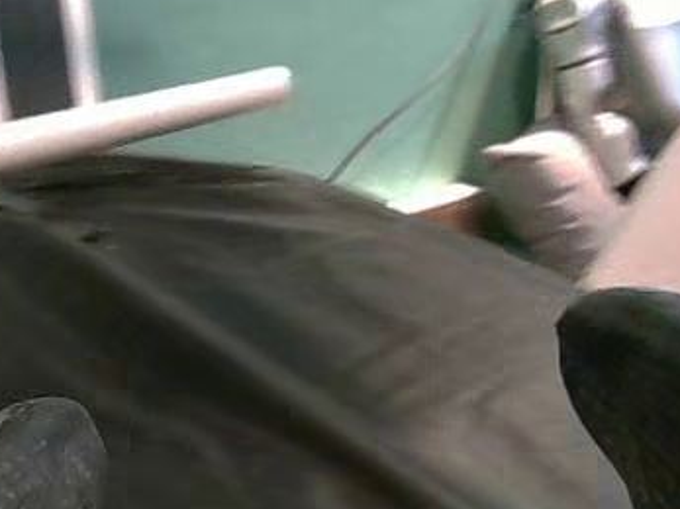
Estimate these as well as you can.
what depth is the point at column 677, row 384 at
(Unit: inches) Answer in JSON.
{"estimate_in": 3}
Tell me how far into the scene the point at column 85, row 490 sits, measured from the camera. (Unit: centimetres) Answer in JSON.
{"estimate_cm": 9}
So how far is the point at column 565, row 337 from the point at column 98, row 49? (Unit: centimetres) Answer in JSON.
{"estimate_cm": 80}
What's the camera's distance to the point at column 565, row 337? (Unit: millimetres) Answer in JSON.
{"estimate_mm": 104}
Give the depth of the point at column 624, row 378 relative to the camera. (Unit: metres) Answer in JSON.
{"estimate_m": 0.09}
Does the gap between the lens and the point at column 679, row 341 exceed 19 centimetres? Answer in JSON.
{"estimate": false}
